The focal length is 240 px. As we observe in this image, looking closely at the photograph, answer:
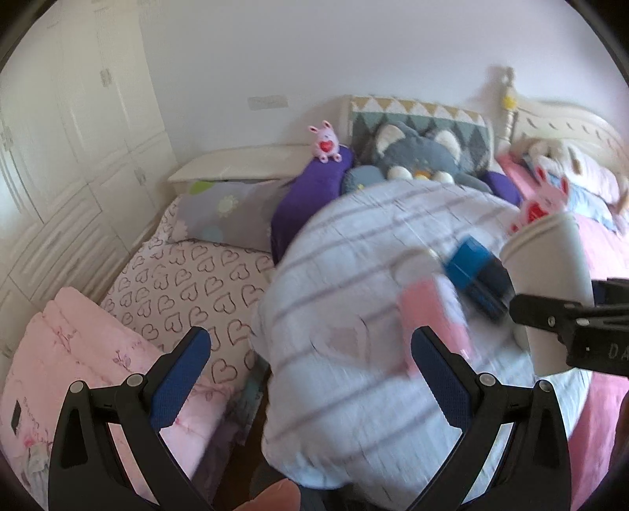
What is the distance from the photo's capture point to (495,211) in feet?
1.27

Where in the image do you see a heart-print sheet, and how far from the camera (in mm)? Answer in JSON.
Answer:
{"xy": [188, 291], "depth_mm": 898}

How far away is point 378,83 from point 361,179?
0.60m

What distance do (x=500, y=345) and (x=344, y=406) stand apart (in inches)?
7.97

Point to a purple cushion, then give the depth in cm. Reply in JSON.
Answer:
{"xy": [310, 188], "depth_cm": 77.1}

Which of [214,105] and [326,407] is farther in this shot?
[214,105]

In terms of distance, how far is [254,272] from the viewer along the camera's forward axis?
0.92 m

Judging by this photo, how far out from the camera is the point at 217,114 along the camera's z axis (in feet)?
4.35

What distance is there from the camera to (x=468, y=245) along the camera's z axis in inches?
10.01

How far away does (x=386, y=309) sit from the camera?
274mm

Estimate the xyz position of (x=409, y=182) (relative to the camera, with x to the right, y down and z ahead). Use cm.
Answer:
(21.6, -16.6, 47.6)

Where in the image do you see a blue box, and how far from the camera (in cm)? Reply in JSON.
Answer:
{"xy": [476, 275], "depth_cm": 23.8}

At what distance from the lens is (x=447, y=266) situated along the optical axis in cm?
27.3

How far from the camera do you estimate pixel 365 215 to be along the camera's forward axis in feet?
1.33

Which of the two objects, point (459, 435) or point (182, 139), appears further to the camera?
point (182, 139)

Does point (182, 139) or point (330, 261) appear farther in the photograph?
point (182, 139)

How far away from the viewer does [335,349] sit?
9.76 inches

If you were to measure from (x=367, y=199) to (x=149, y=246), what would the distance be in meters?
1.22

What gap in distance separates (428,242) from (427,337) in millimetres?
293

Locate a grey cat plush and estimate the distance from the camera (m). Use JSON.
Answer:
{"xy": [416, 153], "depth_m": 0.826}

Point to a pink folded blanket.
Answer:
(79, 353)

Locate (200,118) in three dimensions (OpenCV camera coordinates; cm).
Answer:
(-76.5, -98.5, 136.8)
